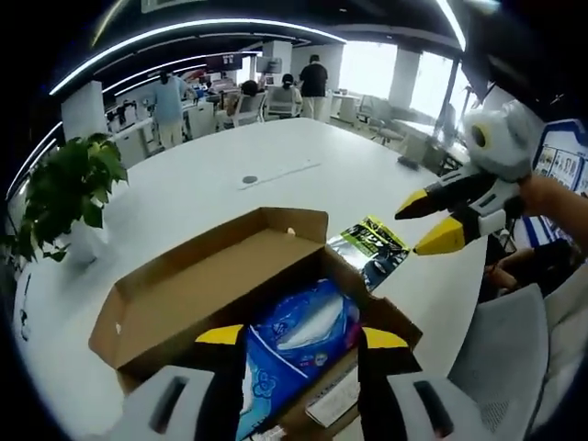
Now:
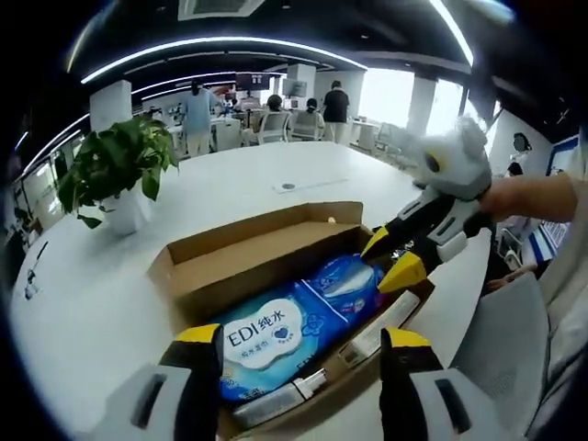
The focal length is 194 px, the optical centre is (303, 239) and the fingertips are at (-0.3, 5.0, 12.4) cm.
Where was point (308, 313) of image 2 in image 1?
[258, 369]
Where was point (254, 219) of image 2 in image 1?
[205, 235]
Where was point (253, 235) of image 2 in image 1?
[207, 255]
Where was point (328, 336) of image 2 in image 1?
[282, 398]
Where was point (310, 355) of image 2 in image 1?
[263, 416]
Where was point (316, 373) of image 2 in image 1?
[275, 427]
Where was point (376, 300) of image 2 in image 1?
[346, 342]
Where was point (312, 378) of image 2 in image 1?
[271, 432]
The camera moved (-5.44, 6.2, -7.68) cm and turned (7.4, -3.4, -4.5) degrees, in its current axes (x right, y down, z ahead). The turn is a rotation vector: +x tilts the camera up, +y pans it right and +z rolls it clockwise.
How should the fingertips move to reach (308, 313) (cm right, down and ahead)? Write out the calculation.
Same point in image 1: (258, 369)
Lens distortion: too large to triangulate
Estimated depth ≈ 22.4 cm
Right of the camera ≈ 0.6 cm
Down from the camera ≈ 9.0 cm
Offset = (right, down, depth) - fingertips = (0.6, 9.0, 22.4) - (-0.3, 5.0, 12.4) = (0.9, 4.0, 10.0) cm
Would the fingertips close on that exact spot? no
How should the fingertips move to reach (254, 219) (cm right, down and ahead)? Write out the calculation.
Same point in image 1: (205, 235)
Lens distortion: too large to triangulate
Estimated depth ≈ 36.1 cm
Right of the camera ≈ -9.2 cm
Down from the camera ≈ -4.0 cm
Offset = (right, down, depth) - fingertips = (-9.2, -4.0, 36.1) - (-0.3, 5.0, 12.4) = (-8.9, -9.0, 23.7) cm
Would the fingertips close on that exact spot? no
